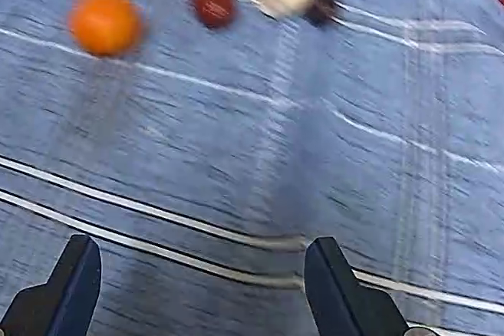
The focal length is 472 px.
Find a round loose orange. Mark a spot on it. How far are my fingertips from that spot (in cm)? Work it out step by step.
Where the fingertips would meet: pixel (203, 252), depth ≈ 12.9 cm
Round loose orange: pixel (105, 22), depth ≈ 21.2 cm
Forward = object depth - fingertip depth = 21.2 - 12.9 = 8.3 cm
Right of the fingertips ≈ -4.5 cm
Down from the fingertips ≈ -8.3 cm
Total distance = √(forward² + right² + down²) = √(8.3² + (-4.5)² + (-8.3)²) = 12.6 cm
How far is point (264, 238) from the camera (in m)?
0.17
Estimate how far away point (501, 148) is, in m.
0.20
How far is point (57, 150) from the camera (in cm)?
19.4
